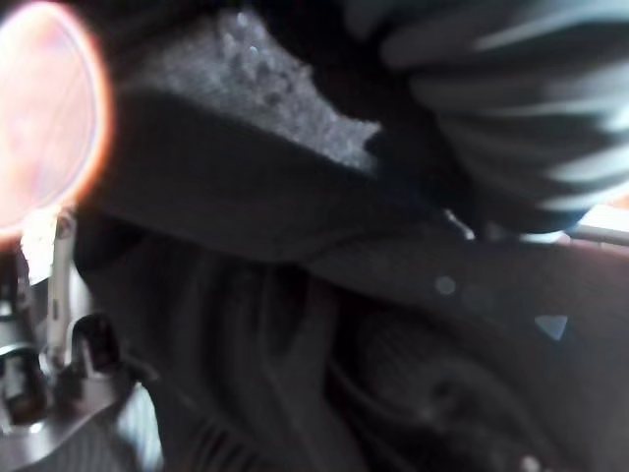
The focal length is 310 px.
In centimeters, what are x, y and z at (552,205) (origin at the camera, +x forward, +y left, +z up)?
(7.8, -5.8, 1.2)

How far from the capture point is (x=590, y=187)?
0.072 m

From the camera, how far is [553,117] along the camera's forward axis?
93 mm

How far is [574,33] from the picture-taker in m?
0.076

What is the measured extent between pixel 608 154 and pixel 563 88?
0.095 ft

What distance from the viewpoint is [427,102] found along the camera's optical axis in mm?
105

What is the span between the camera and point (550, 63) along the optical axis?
0.267 ft

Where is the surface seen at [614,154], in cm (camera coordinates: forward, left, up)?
(9.4, -8.9, 3.0)

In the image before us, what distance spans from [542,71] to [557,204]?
0.122 ft

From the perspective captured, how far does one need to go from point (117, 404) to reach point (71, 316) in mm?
50

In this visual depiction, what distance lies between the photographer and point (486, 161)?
0.082m

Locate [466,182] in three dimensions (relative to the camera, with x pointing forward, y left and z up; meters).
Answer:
(0.094, -0.044, 0.022)

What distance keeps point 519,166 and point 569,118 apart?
0.073 ft

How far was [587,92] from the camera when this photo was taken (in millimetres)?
83

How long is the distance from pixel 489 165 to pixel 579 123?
38mm

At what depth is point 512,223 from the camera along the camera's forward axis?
0.293ft

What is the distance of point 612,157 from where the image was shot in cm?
9.2

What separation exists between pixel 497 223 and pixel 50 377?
198 mm
